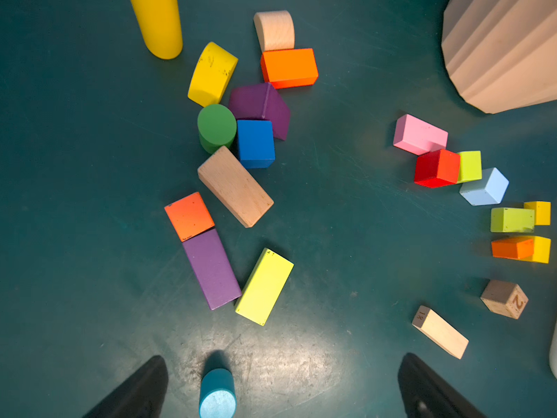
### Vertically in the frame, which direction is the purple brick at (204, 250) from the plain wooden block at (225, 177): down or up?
down

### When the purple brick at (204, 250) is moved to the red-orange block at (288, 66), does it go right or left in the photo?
right

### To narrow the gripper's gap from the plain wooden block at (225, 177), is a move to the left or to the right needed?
left

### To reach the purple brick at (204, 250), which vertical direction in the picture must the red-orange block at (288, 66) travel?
down

